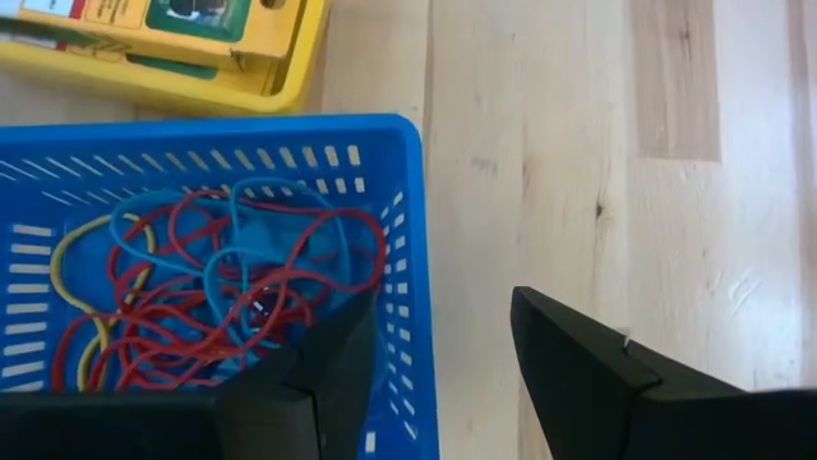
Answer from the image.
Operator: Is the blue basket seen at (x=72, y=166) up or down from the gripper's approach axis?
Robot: up
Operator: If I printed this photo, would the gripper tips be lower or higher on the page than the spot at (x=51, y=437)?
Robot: Higher
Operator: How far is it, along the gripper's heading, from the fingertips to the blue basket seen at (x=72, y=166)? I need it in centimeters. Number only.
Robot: 3.0
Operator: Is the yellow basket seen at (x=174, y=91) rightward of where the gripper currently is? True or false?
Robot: False
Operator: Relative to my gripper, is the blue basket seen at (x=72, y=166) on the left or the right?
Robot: left
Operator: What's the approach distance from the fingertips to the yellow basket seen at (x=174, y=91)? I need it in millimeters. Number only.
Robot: 40
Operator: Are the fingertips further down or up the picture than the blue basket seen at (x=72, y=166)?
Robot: Down
